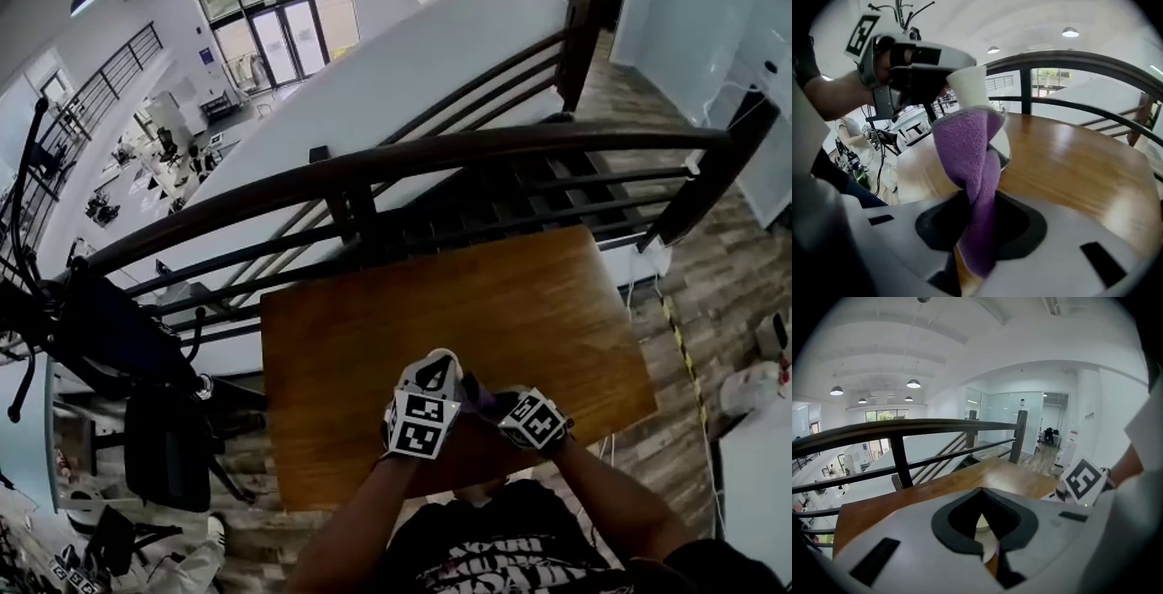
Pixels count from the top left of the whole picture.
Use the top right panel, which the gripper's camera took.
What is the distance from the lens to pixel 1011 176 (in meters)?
0.194

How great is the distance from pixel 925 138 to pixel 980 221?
1.714 ft

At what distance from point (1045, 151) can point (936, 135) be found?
0.849ft

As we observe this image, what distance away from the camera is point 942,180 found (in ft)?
0.771

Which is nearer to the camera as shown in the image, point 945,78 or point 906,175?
point 945,78

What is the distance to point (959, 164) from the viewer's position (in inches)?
3.58

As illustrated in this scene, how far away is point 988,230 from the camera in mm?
85

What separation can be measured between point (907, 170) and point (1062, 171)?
489mm

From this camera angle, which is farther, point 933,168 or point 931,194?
point 933,168

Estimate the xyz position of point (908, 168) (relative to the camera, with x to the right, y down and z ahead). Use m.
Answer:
(-0.275, 0.079, 0.316)

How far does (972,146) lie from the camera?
9.0cm

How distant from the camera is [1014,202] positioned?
73 millimetres

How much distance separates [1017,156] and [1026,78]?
0.425 metres

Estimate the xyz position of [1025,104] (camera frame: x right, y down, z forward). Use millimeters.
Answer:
(273, -250, 452)

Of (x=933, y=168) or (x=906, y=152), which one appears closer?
(x=933, y=168)

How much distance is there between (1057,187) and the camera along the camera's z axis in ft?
0.461

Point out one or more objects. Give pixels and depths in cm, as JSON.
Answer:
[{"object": "purple fleecy cloth", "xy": [966, 151], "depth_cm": 9.0}, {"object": "small white flower pot", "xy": [966, 83], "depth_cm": 9.5}]

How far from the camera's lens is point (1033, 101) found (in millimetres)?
423
